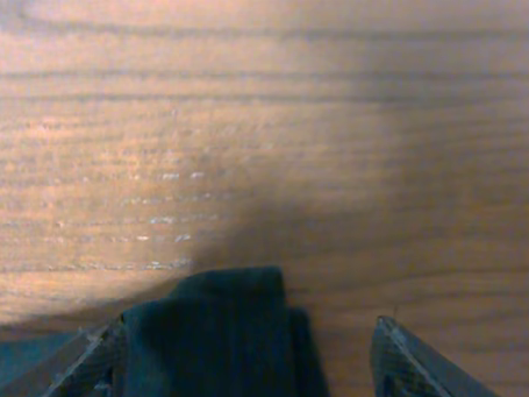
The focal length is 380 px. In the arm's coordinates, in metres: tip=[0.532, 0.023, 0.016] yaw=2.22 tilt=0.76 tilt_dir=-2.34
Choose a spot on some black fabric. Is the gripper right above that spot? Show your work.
Black fabric: pixel (223, 360)
Spot straight below the gripper: (259, 344)
Gap right in the picture ≈ -0.011 m
Gap up in the picture ≈ -0.005 m
Picture right, in the arm's axes = (cos(yaw), sin(yaw)) = (cos(2.22), sin(2.22)) = (-0.605, 0.797)
Picture up, in the arm's axes = (-sin(yaw), cos(yaw)) = (-0.797, -0.605)
Move = gap right × picture right + gap up × picture up = -0.011 × (-0.605, 0.797) + (-0.005) × (-0.797, -0.605) = (0.011, -0.006) m
Target = tip + move = (0.532, 0.023) + (0.011, -0.006) = (0.543, 0.017) m
Distance to move = √(0.011² + (-0.006)²) = 0.013 m
Lined up (within 0.02 m)? 0.013 < 0.02, so yes
